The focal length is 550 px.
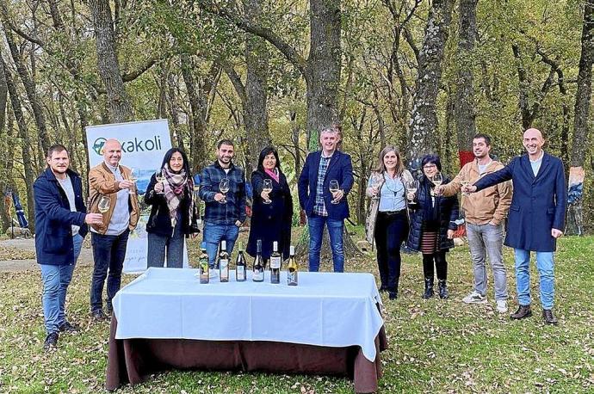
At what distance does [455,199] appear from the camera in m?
6.24

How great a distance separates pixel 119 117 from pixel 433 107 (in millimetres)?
5255

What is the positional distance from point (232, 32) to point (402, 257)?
15.6 feet

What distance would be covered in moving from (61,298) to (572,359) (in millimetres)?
4808

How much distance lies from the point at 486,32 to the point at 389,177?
1190cm

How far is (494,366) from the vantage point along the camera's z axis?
4566 millimetres

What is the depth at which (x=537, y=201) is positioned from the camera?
5.40 meters

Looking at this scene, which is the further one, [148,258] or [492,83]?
[492,83]

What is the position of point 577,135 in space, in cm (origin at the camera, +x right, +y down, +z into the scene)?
(652, -143, 1270)

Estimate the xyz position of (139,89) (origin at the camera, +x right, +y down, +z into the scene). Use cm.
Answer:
(-420, -287, 1461)

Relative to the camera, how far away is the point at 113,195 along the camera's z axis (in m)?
5.59

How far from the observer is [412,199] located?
20.2 feet

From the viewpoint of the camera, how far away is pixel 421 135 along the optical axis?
940 cm

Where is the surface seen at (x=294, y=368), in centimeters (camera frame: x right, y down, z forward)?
(-2, 130, 414)

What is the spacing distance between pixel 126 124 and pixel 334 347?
5.46 metres

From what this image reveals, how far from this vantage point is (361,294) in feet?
12.8

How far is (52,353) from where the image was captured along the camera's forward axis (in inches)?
199

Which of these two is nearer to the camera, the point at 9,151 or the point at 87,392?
the point at 87,392

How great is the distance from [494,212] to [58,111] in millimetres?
22894

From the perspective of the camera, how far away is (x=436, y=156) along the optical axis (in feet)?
20.4

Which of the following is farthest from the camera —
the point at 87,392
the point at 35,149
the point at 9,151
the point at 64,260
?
the point at 35,149

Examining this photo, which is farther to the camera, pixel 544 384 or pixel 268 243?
pixel 268 243

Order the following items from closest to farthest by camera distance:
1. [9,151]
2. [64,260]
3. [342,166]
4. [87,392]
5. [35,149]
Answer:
[87,392]
[64,260]
[342,166]
[9,151]
[35,149]
